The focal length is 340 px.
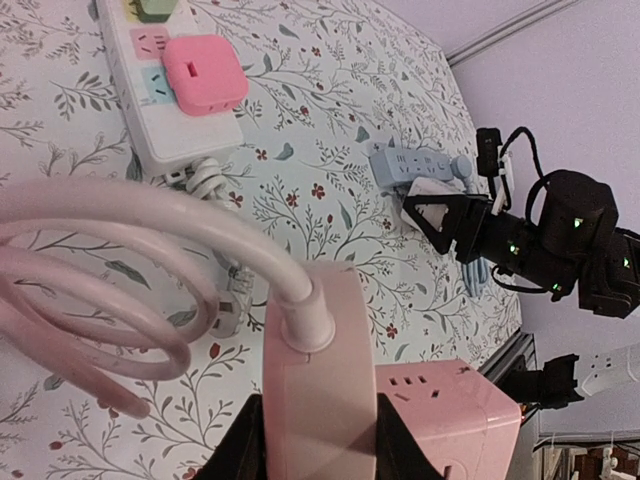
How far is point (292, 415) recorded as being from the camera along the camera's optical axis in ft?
0.242

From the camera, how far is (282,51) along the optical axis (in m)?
0.352

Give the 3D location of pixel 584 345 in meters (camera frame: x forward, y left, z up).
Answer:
(0.595, -0.620, -0.255)

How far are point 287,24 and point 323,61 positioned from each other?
6.7 cm

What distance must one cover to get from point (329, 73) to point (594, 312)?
40.8 cm

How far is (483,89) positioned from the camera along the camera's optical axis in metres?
0.750

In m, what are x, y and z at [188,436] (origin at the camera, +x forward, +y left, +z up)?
(0.197, 0.089, -0.139)

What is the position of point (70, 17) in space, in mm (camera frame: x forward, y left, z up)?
(198, 211, 187)

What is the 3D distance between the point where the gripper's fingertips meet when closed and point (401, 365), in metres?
0.061

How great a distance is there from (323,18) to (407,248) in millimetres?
348

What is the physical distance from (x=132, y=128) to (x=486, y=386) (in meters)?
0.261

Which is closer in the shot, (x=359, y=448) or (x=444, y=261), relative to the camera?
(x=359, y=448)

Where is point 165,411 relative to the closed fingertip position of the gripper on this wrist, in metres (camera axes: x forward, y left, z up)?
(0.100, 0.102, -0.065)

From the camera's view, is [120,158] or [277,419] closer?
[277,419]

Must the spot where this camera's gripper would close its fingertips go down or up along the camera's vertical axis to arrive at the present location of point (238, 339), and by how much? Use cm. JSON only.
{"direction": "down", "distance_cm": 2.5}

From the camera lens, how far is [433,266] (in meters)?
0.439

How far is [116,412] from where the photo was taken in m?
0.172

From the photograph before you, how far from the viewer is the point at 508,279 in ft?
2.058

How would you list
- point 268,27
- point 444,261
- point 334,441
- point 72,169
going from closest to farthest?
point 334,441 → point 72,169 → point 268,27 → point 444,261

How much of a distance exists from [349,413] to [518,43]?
3.036 feet

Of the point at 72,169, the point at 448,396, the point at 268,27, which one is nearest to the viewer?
the point at 448,396

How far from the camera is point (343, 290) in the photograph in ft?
0.310

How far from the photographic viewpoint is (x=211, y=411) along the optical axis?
0.700 ft

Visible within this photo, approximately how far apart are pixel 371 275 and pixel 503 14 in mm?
753

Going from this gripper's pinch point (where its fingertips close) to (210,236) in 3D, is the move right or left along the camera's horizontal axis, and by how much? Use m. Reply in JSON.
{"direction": "left", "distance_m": 0.018}

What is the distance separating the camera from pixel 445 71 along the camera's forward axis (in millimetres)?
710
